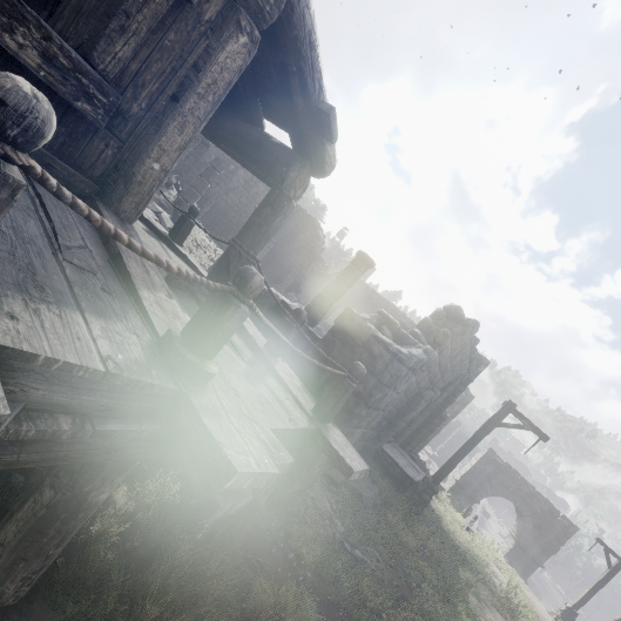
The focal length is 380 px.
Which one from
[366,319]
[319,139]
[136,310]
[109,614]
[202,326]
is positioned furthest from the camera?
[366,319]

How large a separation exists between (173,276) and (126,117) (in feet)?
5.76

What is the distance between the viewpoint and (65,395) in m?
1.65

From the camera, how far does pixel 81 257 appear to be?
2513 millimetres

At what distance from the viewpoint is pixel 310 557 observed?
17.5 ft

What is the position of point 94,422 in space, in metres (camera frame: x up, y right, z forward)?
(-0.55, -1.06, 1.83)

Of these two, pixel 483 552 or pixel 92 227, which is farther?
pixel 483 552

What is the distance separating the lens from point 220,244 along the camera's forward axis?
2538 centimetres

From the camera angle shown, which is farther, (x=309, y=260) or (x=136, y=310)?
(x=309, y=260)

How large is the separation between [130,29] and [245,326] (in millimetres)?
3176

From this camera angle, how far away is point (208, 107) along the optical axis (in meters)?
3.59

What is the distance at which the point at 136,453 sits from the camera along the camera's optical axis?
7.14 feet

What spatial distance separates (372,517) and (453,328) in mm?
4757

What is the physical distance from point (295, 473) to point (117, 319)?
451 cm

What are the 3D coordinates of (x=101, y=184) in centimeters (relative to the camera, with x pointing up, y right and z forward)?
(115, -192, 350)

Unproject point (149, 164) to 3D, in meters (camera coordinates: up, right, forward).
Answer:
(1.35, -1.50, 3.55)

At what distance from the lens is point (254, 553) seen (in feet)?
15.2

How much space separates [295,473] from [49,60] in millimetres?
5613

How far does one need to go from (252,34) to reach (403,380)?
5.14 m

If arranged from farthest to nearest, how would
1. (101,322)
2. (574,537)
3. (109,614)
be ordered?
(574,537), (109,614), (101,322)

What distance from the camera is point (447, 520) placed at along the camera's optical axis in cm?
1632

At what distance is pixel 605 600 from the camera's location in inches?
2129
